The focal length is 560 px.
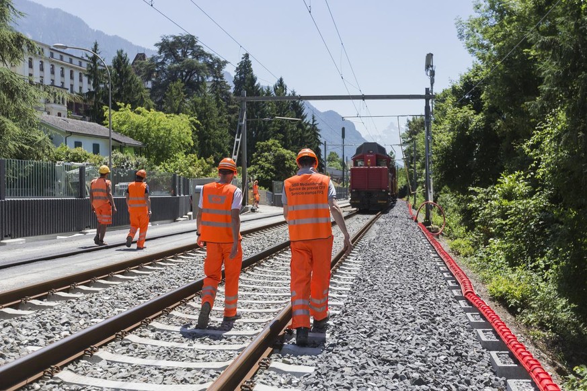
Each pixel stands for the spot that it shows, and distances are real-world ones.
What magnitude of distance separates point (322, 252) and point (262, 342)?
1191 mm

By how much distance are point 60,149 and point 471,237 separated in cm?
3404

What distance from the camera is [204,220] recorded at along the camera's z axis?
6652 millimetres

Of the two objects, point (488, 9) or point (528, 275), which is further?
point (488, 9)

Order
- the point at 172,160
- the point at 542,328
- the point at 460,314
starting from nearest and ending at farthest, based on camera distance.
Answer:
the point at 460,314, the point at 542,328, the point at 172,160

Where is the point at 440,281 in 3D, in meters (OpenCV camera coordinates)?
(2.60, 1.53, 9.93)

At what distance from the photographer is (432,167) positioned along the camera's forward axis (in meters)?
26.5

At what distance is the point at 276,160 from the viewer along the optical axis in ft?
217

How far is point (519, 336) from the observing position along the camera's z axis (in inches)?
279

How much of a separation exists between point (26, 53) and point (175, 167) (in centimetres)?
2253

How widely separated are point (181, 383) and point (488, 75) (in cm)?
1994

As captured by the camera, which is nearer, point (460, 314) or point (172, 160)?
point (460, 314)

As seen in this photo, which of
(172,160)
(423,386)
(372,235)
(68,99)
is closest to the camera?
(423,386)

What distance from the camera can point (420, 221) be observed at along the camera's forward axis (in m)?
31.3

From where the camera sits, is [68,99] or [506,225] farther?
[68,99]

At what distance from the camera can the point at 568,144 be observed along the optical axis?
9297 millimetres

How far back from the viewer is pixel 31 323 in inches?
247

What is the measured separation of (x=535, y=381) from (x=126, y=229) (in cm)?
1972

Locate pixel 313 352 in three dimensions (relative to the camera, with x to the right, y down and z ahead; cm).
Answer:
(20, 152, 545)

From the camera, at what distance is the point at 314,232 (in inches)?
235

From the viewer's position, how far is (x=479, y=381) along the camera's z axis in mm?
4758

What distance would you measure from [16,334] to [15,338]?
0.08 m

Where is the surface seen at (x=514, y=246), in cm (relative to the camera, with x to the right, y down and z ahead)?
(518, 120, 1316)
